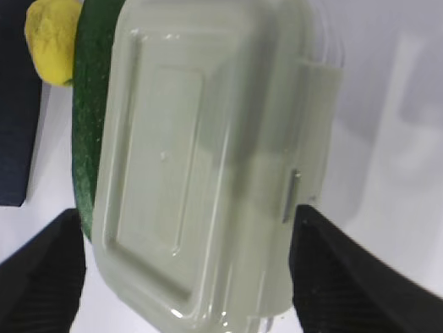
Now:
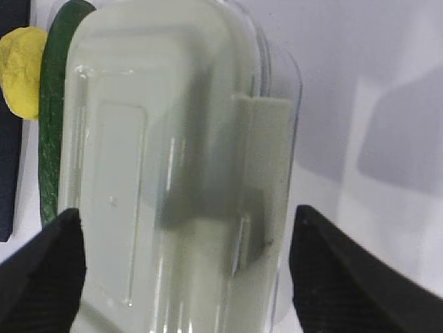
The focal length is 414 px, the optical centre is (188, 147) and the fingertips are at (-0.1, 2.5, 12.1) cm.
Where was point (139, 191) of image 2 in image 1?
[192, 148]
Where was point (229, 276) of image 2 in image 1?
[278, 223]
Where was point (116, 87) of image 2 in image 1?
[173, 51]
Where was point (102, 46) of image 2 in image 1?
[160, 12]
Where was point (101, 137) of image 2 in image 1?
[152, 99]
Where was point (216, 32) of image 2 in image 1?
[281, 2]
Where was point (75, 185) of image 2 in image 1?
[124, 140]
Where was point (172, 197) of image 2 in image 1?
[228, 155]
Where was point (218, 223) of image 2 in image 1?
[271, 179]
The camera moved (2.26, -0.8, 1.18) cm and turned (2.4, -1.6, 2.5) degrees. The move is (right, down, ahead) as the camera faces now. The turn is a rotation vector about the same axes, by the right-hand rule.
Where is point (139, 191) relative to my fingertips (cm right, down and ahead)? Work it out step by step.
In image 1: (192, 148)
Lens distortion: small
Without the rotation = (192, 148) rotated by (-2.4, 1.6, -2.5) degrees = (204, 165)
Disparity in x = 204 - 139 = 65 px
Pixels from centre = 204 - 188 = 16 px
Depth = (focal length × move right - pixels from centre × move ahead) / disparity = (414 × 2.26 - 16 × 1.18) / 65 = (935.64 - 18.88) / 65 = 916.76 / 65 = 14.1 cm
Right of the camera = (x - centre x) × depth / focal length = (139 - 188) × 14.1 / 414 = -1.7 cm
Down from the camera = (y - centre y) × depth / focal length = (191 - 147) × 14.1 / 414 = 1.5 cm
Offset = (right, down, depth) - fingertips = (-1.7, 1.5, 14.1) - (-0.1, 2.5, 12.1) = (-1.6, -1.0, 2.0) cm
Would closing now pinch that exact spot? no
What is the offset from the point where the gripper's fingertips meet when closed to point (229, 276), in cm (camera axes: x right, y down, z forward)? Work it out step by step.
In image 1: (278, 223)
Lens distortion: small
Without the rotation = (278, 223) rotated by (-2.4, 1.6, -2.5) degrees = (295, 237)
Disparity in x = 295 - 229 = 66 px
Pixels from centre = 295 - 188 = 107 px
Depth = (focal length × move right - pixels from centre × move ahead) / disparity = (414 × 2.26 - 107 × 1.18) / 66 = (935.64 - 126.26) / 66 = 809.38 / 66 = 12.3 cm
Right of the camera = (x - centre x) × depth / focal length = (229 - 188) × 12.3 / 414 = 1.2 cm
Down from the camera = (y - centre y) × depth / focal length = (276 - 147) × 12.3 / 414 = 3.8 cm
Offset = (right, down, depth) - fingertips = (1.2, 3.8, 12.3) - (-0.1, 2.5, 12.1) = (1.3, 1.3, 0.2) cm
Would closing now pinch that exact spot? maybe
